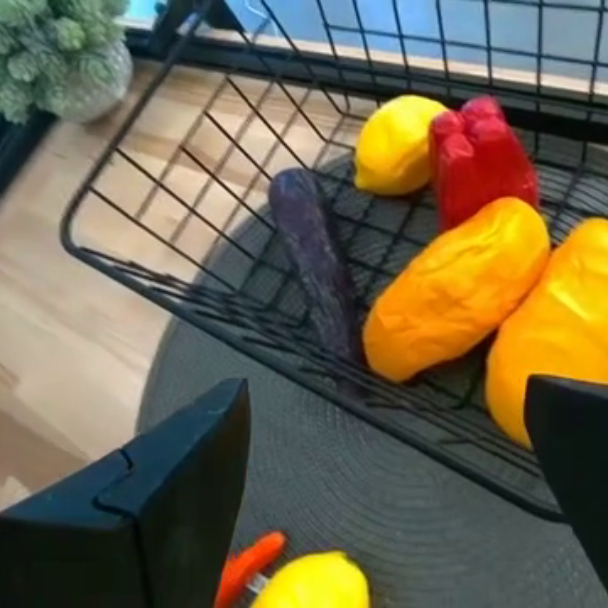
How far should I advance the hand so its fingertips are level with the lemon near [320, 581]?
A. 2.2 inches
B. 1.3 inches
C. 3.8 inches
C
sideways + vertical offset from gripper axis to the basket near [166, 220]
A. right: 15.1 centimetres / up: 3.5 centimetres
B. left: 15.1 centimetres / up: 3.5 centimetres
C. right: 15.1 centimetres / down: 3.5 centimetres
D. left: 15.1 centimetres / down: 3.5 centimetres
D
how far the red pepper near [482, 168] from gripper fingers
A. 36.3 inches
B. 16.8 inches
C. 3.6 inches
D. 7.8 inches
D
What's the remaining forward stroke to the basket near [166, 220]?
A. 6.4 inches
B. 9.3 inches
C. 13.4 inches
C
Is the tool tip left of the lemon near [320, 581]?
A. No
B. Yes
A
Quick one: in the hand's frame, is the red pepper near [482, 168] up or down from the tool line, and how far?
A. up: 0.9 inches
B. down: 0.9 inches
A
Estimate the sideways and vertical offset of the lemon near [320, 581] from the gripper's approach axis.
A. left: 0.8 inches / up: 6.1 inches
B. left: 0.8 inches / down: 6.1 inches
B
